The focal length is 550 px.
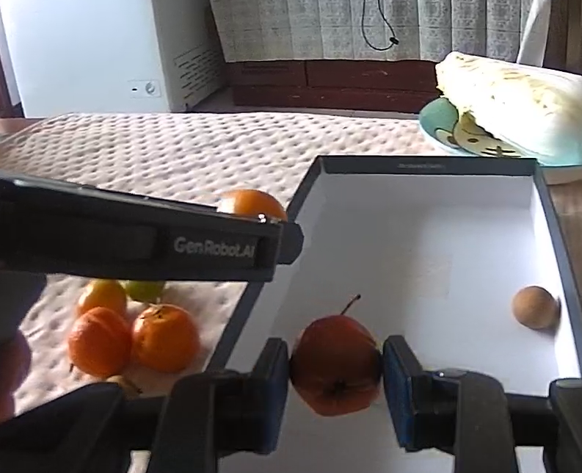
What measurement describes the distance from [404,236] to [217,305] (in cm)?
13.7

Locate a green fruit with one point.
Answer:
[145,289]

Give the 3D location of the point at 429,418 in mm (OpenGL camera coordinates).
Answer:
(24, -33, -92)

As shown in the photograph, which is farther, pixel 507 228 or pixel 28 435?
pixel 507 228

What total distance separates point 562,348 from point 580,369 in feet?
0.12

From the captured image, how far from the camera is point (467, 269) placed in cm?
33.8

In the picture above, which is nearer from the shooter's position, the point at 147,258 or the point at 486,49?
the point at 147,258

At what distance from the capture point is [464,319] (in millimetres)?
298

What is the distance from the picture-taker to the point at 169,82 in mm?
1885

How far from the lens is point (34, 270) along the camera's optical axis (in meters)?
0.12

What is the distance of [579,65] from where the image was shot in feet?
5.96

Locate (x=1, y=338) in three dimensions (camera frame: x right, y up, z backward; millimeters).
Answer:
(-93, -33, -156)

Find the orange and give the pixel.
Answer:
[252,205]

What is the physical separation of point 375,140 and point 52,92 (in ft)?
6.39

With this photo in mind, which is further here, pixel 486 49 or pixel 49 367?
pixel 486 49

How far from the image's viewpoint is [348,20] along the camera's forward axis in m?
1.71

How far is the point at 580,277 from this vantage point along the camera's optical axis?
317mm

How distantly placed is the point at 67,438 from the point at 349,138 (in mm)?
496

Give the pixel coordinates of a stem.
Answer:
[351,303]

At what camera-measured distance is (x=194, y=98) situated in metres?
2.04

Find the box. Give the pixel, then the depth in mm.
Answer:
(426, 167), 396 mm
